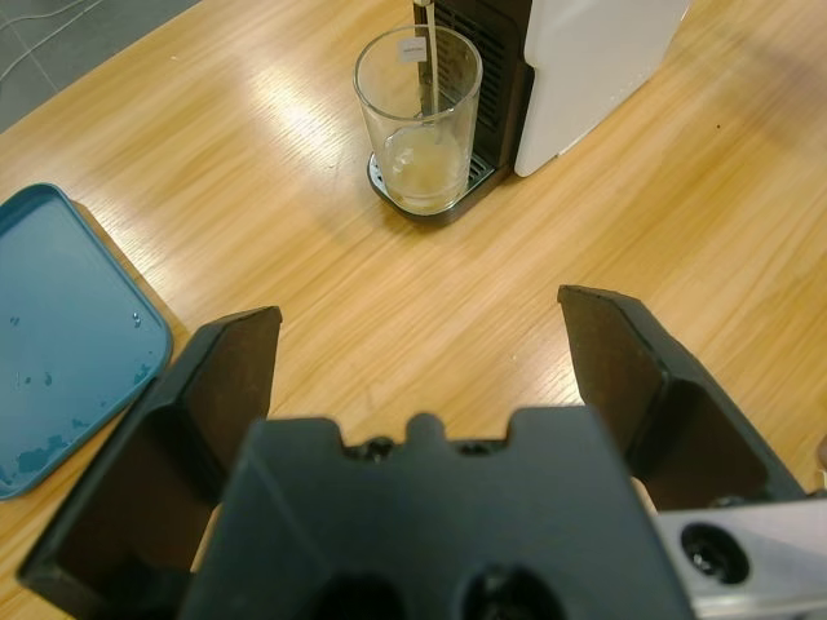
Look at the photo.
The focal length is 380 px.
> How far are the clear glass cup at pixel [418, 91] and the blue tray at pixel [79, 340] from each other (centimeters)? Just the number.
31.0
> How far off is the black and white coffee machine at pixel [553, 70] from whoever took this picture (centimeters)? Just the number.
22.2
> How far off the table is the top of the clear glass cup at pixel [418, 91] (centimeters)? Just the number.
10.6
